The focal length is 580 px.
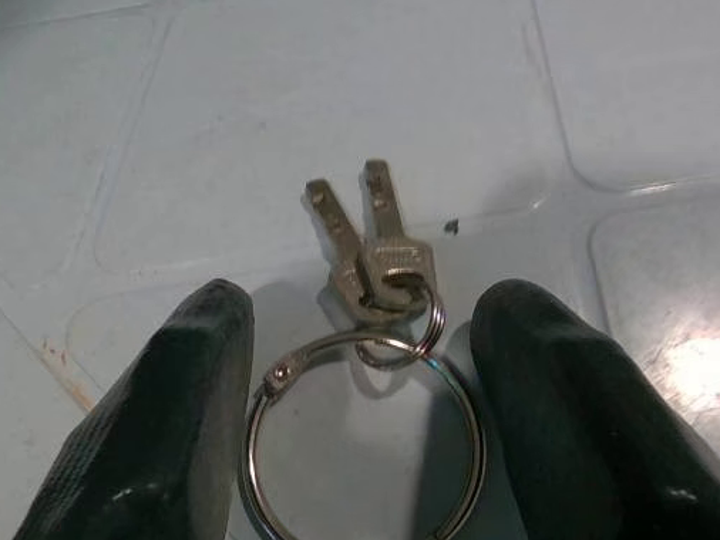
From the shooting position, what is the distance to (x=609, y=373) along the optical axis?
0.074m

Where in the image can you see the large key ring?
(363,456)

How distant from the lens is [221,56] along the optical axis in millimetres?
161

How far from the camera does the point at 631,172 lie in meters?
0.123

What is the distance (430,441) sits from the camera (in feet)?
0.331

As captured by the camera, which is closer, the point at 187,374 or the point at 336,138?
the point at 187,374

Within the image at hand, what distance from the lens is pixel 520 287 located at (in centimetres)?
10.6

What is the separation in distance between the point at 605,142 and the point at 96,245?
0.114 m

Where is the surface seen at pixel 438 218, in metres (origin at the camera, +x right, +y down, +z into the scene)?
(0.016, -0.010, 0.118)

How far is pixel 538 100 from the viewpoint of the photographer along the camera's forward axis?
138 millimetres

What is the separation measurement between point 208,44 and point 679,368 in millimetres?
144

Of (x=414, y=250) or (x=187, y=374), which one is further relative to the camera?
(x=414, y=250)

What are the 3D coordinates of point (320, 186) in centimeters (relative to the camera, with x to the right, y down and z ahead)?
(-0.9, -1.8, 12.5)

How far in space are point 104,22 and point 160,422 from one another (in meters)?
0.161

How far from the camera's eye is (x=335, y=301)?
0.369 ft

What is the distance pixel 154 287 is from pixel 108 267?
13 millimetres

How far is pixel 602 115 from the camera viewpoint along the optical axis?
0.436 ft
